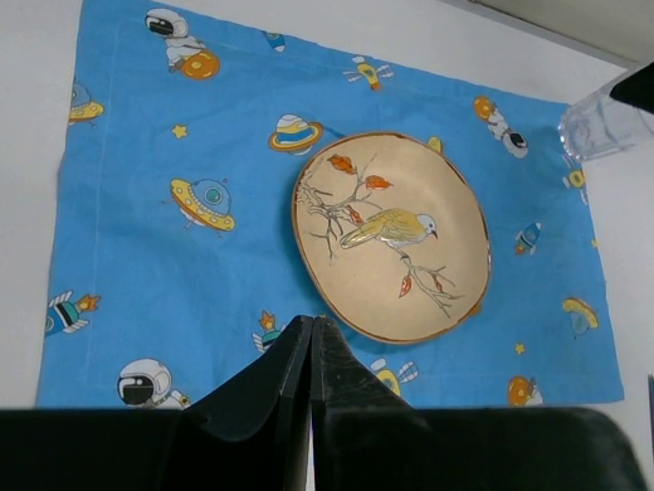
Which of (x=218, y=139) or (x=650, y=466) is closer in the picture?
(x=218, y=139)

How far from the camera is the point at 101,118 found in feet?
1.275

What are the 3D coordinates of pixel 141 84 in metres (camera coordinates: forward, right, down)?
(0.411, -0.153, -0.131)

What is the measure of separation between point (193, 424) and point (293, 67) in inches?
18.75

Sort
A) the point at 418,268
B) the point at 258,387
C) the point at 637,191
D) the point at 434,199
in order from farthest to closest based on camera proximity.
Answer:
the point at 637,191, the point at 434,199, the point at 418,268, the point at 258,387

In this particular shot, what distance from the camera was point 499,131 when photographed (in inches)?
21.94

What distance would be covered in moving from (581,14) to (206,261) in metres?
0.610

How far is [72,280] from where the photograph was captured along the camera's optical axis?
1.142 feet

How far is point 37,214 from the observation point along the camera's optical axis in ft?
1.160

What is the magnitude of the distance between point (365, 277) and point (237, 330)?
0.121 metres

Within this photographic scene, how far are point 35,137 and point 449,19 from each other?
1.516ft

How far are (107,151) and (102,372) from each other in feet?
0.545

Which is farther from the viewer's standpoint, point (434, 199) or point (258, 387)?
point (434, 199)

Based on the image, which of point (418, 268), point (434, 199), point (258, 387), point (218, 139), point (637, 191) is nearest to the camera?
point (258, 387)

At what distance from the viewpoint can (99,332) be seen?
0.344m

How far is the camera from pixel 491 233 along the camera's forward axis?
506mm

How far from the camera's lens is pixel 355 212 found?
44.6 cm

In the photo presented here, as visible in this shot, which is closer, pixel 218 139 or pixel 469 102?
pixel 218 139

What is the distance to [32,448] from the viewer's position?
0.105ft

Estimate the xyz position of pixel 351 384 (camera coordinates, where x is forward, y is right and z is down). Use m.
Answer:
(0.090, 0.005, 0.026)

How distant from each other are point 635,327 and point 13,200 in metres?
0.624

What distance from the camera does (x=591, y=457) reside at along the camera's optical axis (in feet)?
0.103

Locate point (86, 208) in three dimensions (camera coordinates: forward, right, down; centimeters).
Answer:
(36.5, -17.8, -2.7)
